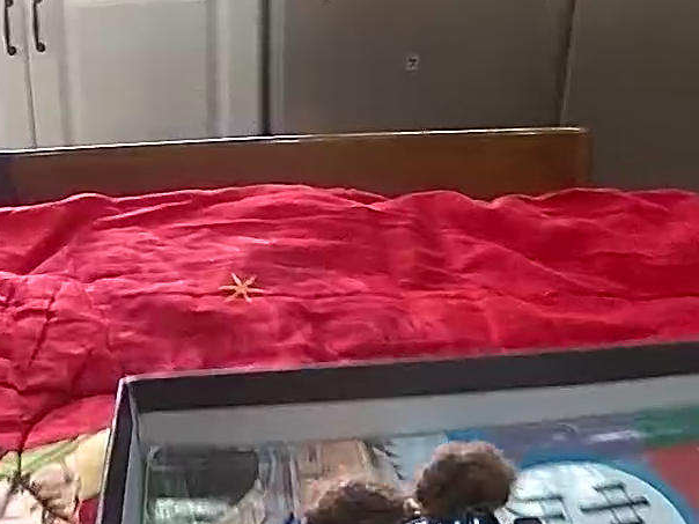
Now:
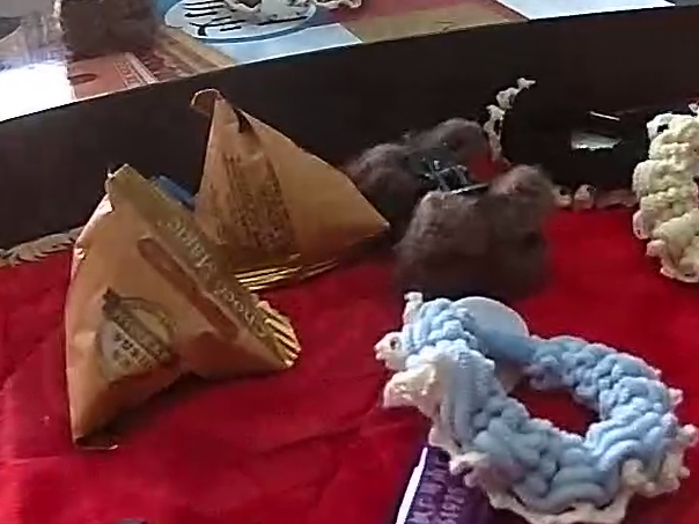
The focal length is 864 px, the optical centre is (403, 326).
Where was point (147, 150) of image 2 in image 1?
out of view
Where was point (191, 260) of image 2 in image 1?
out of view
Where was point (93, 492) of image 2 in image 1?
out of view
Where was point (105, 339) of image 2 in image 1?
out of view
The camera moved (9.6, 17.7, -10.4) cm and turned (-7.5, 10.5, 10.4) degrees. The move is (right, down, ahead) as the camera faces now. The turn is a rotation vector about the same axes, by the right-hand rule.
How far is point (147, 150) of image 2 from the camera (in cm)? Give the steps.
Same point in image 1: out of view, so can't triangulate
Depth ~ 24.9 cm
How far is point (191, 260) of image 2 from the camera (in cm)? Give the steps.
Same point in image 1: out of view, so can't triangulate
Depth ~ 19.0 cm
